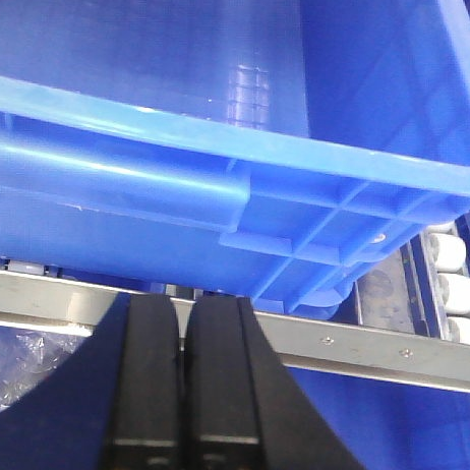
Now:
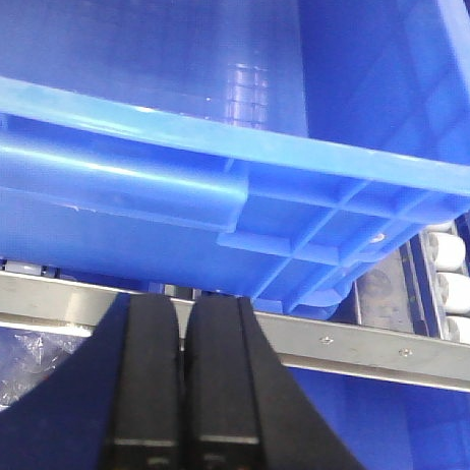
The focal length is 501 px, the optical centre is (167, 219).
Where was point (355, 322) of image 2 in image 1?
[356, 323]
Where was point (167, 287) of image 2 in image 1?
[168, 287]
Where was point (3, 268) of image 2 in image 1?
[6, 267]
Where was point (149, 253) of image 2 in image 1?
[151, 253]
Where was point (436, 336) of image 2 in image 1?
[437, 336]
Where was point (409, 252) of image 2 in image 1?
[410, 253]
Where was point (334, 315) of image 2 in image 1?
[335, 316]
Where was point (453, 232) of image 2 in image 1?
[453, 233]
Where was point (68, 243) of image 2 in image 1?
[71, 243]
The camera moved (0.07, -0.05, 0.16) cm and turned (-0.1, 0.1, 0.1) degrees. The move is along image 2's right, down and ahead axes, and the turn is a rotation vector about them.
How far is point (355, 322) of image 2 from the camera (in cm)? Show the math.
Match in image 1: (356, 323)
Lens distortion: small
Without the rotation = (356, 323) rotated by (0.1, -0.1, -0.1) degrees = (355, 322)
Disparity in x = 355 - 355 = 0 px, too small to triangulate
Depth by eye ≈ 32.4 cm
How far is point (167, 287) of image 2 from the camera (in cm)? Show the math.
Match in image 1: (168, 287)
Lens distortion: small
Without the rotation = (168, 287) rotated by (0.1, -0.1, -0.1) degrees = (167, 286)
Disparity in y = 286 - 287 = -1 px, too small to triangulate
Depth by eye ≈ 31.5 cm
